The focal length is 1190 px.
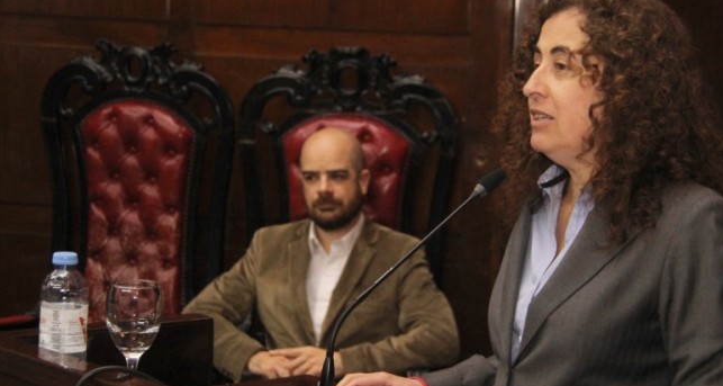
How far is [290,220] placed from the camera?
12.6 feet

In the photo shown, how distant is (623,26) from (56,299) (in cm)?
116

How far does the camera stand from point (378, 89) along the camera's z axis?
154 inches

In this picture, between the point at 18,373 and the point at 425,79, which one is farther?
the point at 425,79

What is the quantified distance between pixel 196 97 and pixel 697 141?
96.1 inches

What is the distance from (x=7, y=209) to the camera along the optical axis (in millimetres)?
4491

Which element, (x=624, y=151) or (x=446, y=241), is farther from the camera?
(x=446, y=241)

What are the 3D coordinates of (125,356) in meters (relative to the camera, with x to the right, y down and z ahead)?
(-0.41, 0.29, 2.08)

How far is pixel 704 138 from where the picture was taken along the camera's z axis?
214 centimetres

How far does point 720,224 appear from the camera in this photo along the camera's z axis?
6.41 feet

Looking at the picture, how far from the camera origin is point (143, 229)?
4026 mm

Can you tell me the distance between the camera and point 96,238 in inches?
160

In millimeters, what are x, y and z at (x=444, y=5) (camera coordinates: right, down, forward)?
(283, -638, 4029)

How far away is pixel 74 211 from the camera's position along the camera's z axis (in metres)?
4.35

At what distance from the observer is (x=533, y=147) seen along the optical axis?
2.32 meters

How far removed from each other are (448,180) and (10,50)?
176cm

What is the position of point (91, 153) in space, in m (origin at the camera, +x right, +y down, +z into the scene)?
(-0.92, -0.13, 4.08)

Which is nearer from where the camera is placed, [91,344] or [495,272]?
[91,344]

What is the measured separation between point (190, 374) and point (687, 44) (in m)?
1.13

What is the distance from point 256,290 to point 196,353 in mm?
1256

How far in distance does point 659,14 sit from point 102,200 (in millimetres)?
2390
